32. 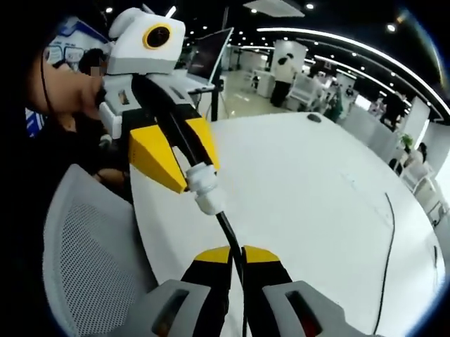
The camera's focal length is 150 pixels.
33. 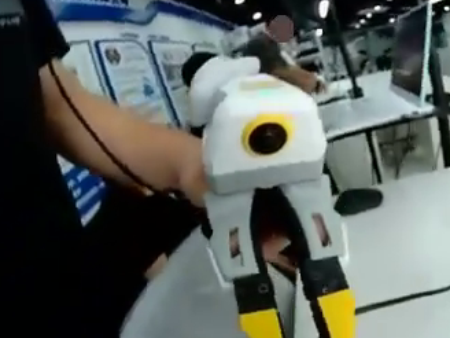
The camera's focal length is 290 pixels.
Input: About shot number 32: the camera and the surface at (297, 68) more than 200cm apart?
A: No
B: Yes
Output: B
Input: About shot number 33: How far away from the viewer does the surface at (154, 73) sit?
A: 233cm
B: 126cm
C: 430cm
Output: A
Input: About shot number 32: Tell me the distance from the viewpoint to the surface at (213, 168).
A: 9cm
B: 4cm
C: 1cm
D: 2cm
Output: A
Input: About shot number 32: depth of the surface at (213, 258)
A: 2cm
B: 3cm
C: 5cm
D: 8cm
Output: D
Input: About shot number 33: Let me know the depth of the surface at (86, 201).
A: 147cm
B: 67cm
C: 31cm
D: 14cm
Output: A
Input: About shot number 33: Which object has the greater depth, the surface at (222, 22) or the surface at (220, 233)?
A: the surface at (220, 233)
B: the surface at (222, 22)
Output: B
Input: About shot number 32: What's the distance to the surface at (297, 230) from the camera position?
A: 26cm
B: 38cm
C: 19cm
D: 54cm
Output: A
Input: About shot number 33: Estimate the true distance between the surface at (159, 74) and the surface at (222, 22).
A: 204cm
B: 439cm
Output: A
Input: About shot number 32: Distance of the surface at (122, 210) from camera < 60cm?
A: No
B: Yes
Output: B
